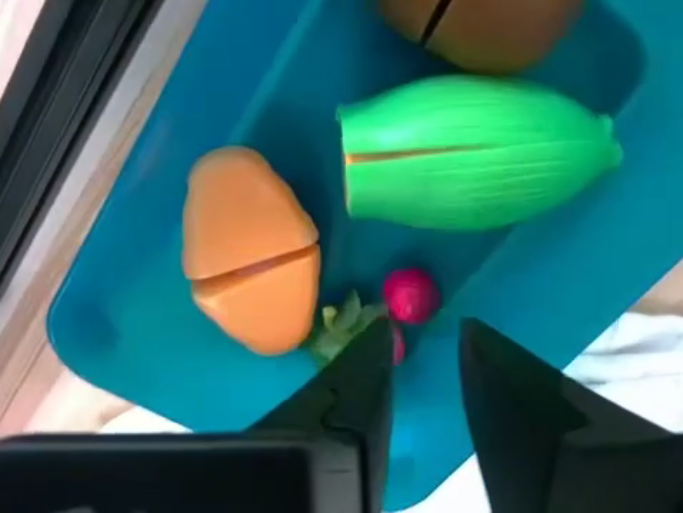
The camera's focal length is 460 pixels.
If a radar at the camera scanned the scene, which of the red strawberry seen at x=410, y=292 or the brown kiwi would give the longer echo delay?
the red strawberry
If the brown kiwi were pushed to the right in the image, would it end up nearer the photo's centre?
no
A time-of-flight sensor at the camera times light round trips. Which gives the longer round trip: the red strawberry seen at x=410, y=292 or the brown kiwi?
the red strawberry
